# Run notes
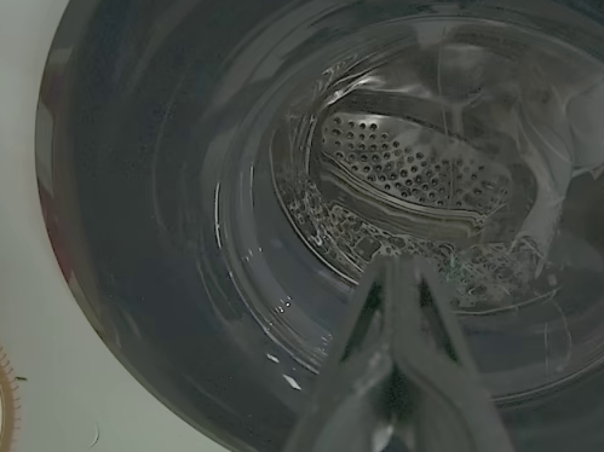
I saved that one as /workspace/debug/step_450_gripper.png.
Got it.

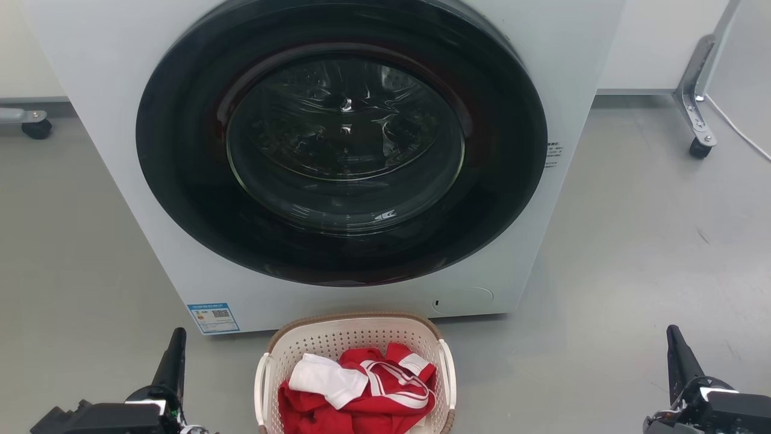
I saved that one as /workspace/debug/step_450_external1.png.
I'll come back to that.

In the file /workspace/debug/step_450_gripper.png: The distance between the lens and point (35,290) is 48 centimetres.
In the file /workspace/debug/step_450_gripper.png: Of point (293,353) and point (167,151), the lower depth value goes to point (167,151).
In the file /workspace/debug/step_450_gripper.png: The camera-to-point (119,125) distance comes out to 36 centimetres.
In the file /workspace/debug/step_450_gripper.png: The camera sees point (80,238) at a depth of 40 centimetres.
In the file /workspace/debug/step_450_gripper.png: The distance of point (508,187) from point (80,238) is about 28 centimetres.
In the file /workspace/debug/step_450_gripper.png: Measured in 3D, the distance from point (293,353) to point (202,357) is 7 centimetres.
